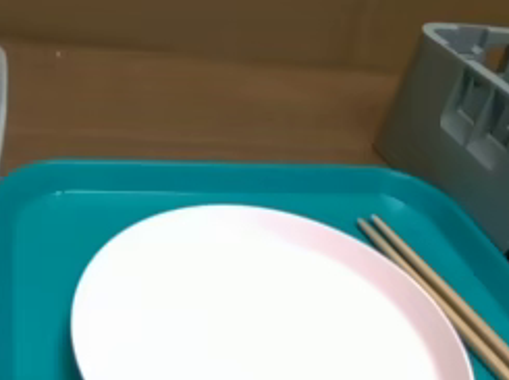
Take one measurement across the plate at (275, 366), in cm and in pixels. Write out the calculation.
Actual span ≈ 17.9 cm
Edge pixels: (77, 364), (468, 364)
Span in the image = 468 − 77 = 391 px
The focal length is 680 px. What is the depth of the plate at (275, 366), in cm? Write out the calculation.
Distance = focal length × actual span / span in the image = 680 × 17.9 / 391 = 31.1 cm
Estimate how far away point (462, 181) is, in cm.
44.9
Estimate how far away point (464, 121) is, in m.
0.456
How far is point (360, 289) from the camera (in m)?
0.364
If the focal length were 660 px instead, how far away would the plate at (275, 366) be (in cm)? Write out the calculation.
Distance = focal length × actual span / span in the image = 660 × 17.9 / 391 = 30.2 cm
